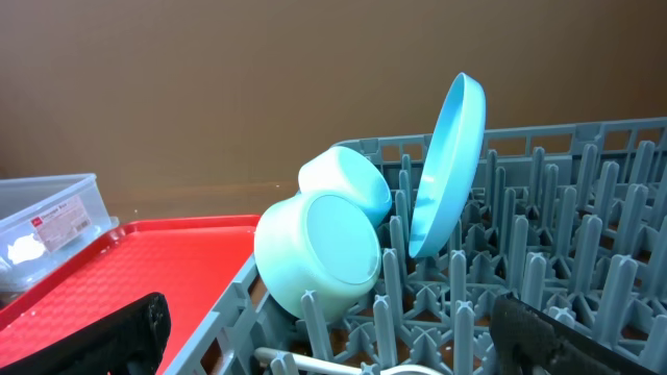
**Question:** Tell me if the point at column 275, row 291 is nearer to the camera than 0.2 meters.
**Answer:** no

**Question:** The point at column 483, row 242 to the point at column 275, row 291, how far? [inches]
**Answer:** 9.6 inches

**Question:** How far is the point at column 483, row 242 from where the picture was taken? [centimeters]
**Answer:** 37.9 centimeters

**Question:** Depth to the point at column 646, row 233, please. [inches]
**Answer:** 12.8 inches

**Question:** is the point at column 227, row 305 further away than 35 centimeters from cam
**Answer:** no

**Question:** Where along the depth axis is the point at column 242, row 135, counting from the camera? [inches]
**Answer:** 26.0 inches

